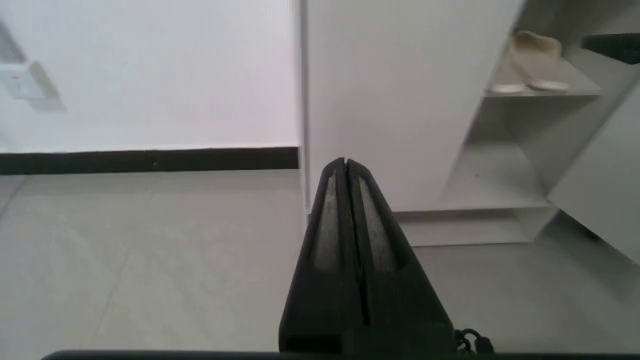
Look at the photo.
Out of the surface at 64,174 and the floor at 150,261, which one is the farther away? Farther: the surface at 64,174
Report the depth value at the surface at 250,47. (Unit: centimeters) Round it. It's roughly 70 centimeters from the lens.
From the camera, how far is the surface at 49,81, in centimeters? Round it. It's 72 centimeters away.
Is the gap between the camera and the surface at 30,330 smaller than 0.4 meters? no
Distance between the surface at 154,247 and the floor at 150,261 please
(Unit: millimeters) That's roughly 36 millimeters.
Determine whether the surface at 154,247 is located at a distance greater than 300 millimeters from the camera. yes
